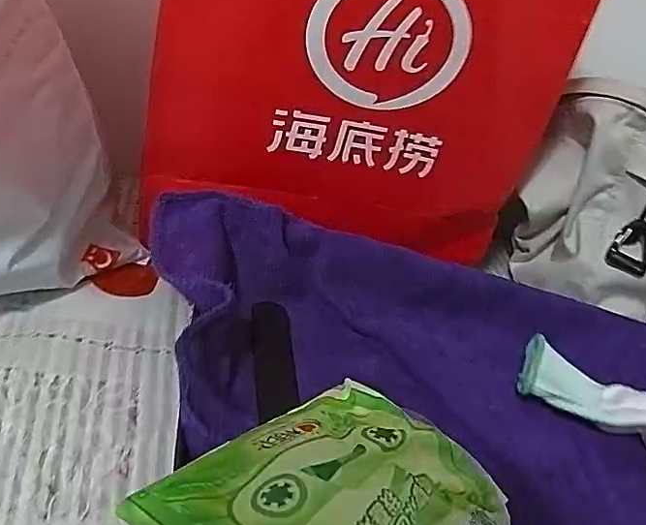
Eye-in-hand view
Is it point (22, 200) or point (131, 313) that's farther from the camera? Answer: point (131, 313)
Depth-wise, point (174, 516) or point (432, 290): which comes first? Answer: point (174, 516)
the depth at point (538, 42) (cm)? Answer: 30.5 cm
Give me the range from the camera to point (195, 30). Measure in cm. Answer: 27.8 cm
Does point (173, 336) sit beyond the 20 cm mark from the camera? True or false? Answer: true
dist point (432, 290) to point (538, 42) (cm)? Answer: 16.1 cm
